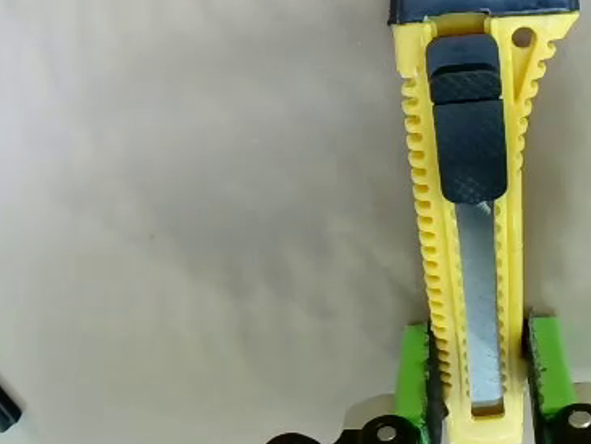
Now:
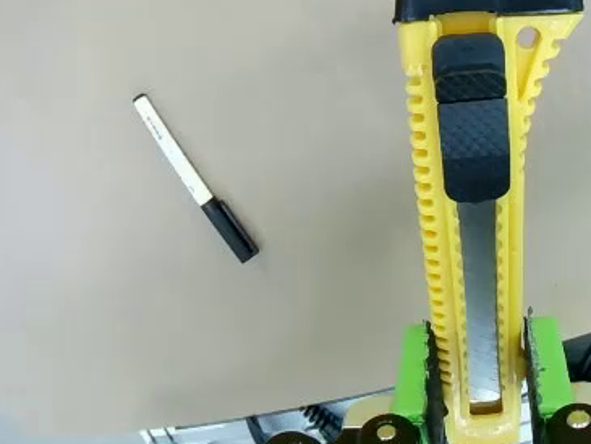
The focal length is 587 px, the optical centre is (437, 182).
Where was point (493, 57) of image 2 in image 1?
moved
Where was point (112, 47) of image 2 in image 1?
out of view
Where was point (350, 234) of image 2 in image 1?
[148, 433]
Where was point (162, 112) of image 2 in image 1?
out of view
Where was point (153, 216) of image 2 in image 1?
out of view
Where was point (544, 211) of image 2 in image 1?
out of view
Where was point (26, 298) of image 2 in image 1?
out of view
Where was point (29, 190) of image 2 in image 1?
out of view
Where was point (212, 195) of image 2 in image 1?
out of view
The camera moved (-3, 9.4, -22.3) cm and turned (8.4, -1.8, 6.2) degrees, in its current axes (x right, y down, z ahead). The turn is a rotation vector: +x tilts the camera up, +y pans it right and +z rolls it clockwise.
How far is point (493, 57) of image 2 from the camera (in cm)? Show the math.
Same point in image 1: it moved, so can't triangulate
Estimated depth ≈ 11.0 cm
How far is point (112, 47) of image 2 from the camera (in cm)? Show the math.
Same point in image 1: out of view, so can't triangulate
Estimated depth ≈ 36.0 cm
